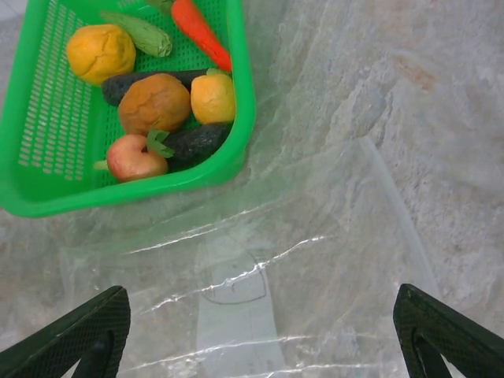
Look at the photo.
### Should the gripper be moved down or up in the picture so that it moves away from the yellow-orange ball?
down

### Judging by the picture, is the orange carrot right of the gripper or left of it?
left

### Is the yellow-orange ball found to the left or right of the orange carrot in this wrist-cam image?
left

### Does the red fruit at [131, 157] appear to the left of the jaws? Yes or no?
yes

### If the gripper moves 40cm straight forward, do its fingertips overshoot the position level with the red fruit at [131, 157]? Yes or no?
yes

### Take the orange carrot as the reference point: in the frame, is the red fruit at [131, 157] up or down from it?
down

